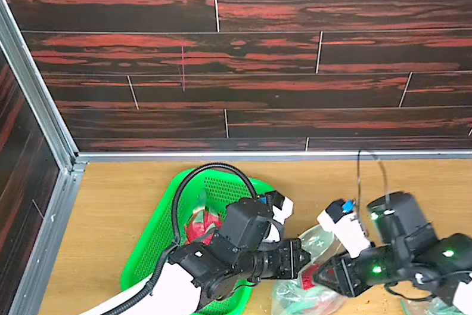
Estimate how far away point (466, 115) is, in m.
1.165
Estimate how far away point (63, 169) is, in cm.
126.0
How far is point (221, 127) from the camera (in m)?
1.195
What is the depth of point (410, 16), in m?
0.931
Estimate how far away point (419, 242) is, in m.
0.595
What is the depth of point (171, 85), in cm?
106.1
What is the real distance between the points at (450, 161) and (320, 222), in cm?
69.8
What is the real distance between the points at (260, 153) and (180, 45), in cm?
40.5
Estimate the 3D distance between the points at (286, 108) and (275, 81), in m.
0.090
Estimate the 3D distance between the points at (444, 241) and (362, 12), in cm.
57.0
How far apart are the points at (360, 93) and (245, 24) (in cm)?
34.2
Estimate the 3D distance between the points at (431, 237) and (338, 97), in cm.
58.8
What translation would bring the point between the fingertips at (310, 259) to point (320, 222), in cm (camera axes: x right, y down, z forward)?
0.7, -7.0, -7.4
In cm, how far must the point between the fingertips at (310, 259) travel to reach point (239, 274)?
21.0
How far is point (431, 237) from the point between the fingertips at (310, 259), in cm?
24.1
